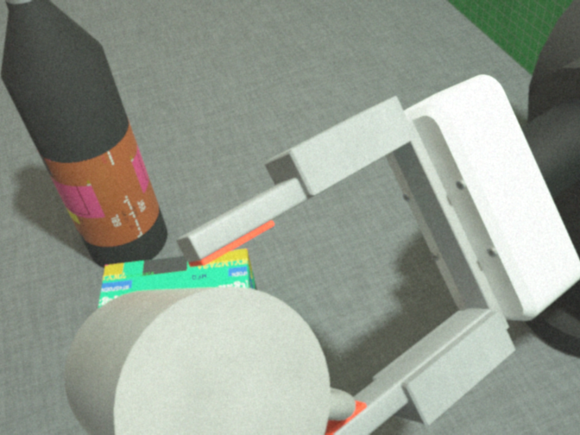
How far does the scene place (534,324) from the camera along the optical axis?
59.4cm

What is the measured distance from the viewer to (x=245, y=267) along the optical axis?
1.945 ft

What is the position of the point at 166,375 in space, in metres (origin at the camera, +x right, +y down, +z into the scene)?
(-0.036, 0.047, 0.195)

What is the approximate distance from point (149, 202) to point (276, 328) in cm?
49.4

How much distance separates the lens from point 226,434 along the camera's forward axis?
201mm

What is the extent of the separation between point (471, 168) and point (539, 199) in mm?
42

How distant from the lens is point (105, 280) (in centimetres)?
60.0

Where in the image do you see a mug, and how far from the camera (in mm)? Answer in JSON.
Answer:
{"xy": [200, 367], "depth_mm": 199}

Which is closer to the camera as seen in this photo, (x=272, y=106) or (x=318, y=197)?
(x=318, y=197)

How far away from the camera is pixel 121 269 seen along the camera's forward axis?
60.7cm

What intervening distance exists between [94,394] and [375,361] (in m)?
0.419

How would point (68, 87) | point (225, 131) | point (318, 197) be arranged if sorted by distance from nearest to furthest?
1. point (68, 87)
2. point (318, 197)
3. point (225, 131)

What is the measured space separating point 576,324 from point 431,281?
143 mm

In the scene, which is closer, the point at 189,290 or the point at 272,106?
the point at 189,290

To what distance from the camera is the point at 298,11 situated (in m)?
1.047

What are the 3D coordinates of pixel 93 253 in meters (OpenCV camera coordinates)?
(-0.207, 0.038, 0.701)

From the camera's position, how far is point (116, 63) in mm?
994

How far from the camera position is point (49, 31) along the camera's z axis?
1.745ft
